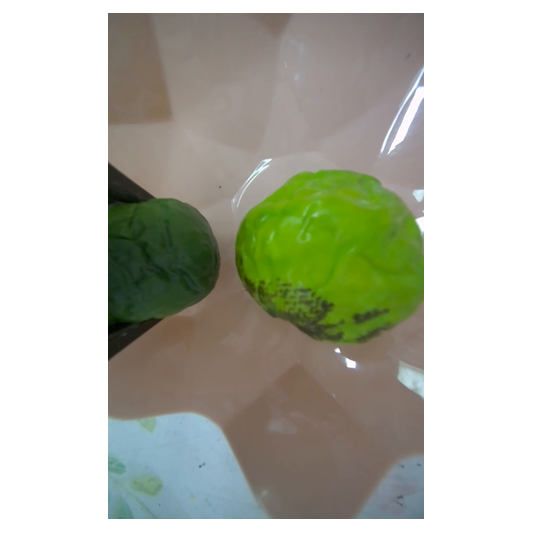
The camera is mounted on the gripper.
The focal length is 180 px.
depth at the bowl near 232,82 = 0.099 meters
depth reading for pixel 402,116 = 0.090 meters
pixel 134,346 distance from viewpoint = 0.128 meters
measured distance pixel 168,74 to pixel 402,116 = 0.117 meters
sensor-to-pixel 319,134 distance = 0.103 meters
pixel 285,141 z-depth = 0.108 meters
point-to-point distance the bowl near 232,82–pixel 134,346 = 0.179 meters
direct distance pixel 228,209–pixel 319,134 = 0.068 meters
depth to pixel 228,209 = 0.124 meters
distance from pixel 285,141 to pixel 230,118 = 0.035 meters
